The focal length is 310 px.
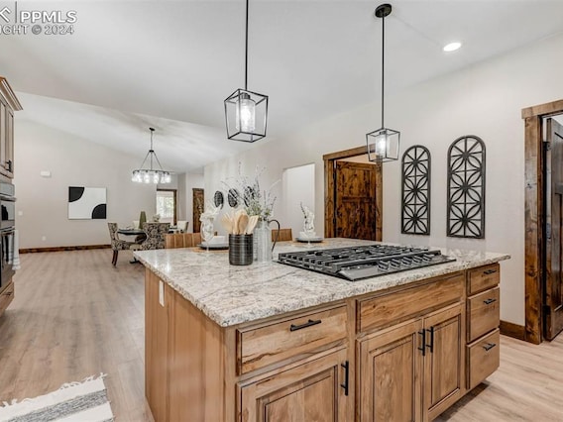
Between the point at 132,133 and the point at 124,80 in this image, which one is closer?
the point at 124,80

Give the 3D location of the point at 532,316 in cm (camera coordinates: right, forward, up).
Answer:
(223, 280, -94)

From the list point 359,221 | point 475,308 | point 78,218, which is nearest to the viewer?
point 475,308

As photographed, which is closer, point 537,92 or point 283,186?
point 537,92

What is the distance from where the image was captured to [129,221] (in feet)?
31.2

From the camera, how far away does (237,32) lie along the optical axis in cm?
256

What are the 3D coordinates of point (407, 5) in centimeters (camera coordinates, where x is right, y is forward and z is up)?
(91, 224, 148)

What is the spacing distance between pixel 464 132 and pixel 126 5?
10.7 ft

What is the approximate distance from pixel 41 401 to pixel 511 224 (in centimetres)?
393

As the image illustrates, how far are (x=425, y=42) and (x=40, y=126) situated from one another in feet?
32.0

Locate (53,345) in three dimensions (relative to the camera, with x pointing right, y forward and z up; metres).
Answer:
(-2.07, 2.68, -1.21)

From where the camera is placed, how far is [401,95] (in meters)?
3.74

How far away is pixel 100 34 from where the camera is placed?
2.60 metres

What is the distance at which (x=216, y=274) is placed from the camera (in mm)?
1386

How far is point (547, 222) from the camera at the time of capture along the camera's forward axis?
281 centimetres

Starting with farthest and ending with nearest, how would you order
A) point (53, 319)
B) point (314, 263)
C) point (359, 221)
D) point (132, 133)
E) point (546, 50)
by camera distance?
point (132, 133) > point (359, 221) > point (53, 319) > point (546, 50) > point (314, 263)

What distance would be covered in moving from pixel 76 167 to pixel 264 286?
31.9ft

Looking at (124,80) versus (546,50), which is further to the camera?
(124,80)

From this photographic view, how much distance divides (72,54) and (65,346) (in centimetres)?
280

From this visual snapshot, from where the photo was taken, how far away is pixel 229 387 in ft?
3.06

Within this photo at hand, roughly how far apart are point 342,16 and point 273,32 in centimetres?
57

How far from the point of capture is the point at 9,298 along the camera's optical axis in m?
3.25

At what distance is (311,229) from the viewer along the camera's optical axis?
2.84 m
